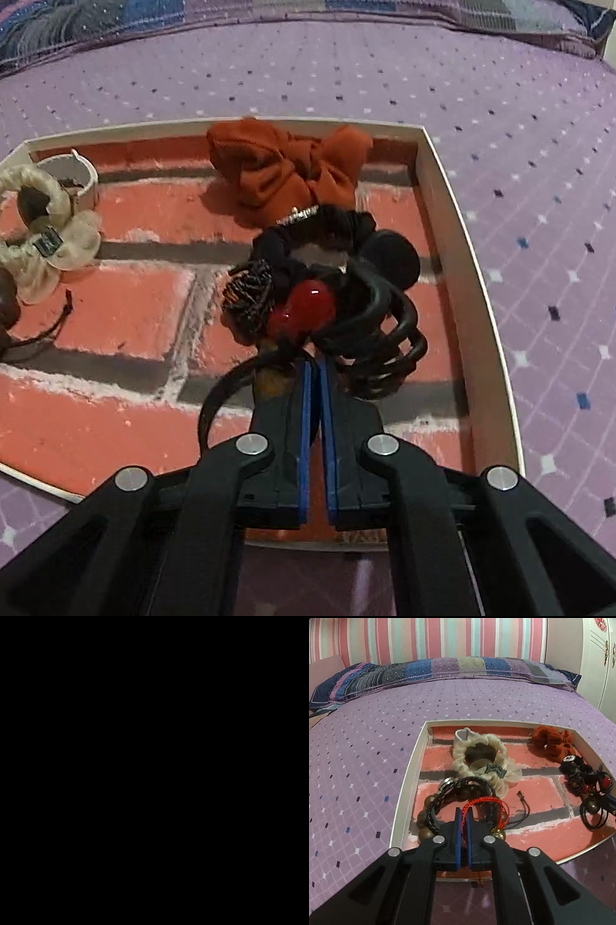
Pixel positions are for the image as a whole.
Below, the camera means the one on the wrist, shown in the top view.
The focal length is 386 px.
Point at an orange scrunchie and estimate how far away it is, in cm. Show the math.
Location: (284, 171)
Edges: (215, 169), (358, 180)
Apparent span = √((358 - 215)² + (180 - 169)²) = 143 px
Real span ≈ 8.3 cm
Depth = focal length · real span / apparent span = 386 · 8.3 / 143 = 22.4 cm
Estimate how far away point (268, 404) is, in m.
0.10
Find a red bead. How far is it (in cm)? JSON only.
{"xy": [304, 303], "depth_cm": 13.3}
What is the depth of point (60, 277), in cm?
18.6
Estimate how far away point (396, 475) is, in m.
0.07
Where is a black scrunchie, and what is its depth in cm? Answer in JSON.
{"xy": [329, 227], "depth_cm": 18.9}
